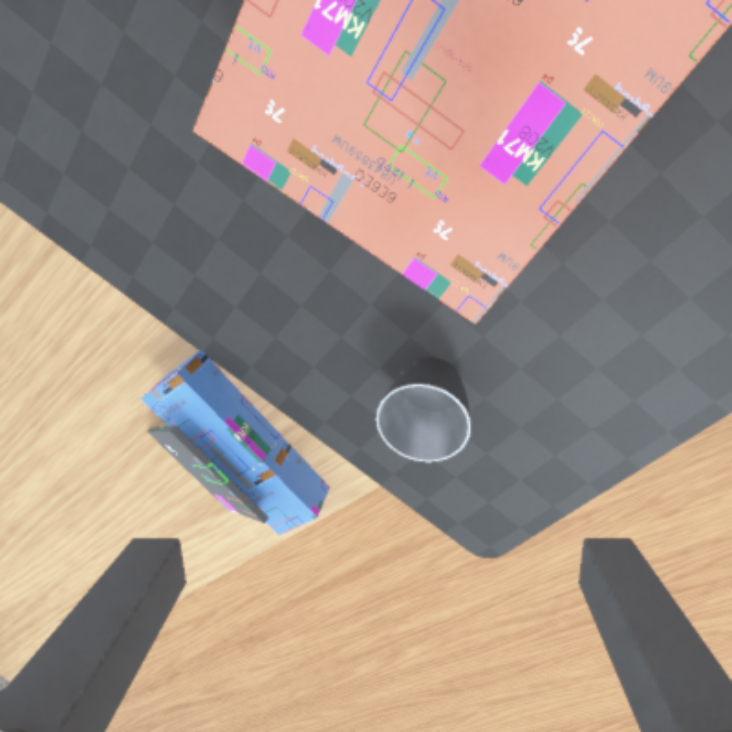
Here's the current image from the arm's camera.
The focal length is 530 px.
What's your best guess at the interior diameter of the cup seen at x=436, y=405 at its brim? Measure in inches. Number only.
1.8
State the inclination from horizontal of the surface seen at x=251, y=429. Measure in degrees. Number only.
90
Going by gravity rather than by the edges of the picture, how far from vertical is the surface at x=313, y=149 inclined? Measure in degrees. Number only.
90
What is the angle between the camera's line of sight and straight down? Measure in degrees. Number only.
34
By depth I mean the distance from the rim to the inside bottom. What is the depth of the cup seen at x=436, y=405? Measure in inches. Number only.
1.4
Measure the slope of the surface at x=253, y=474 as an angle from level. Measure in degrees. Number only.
0
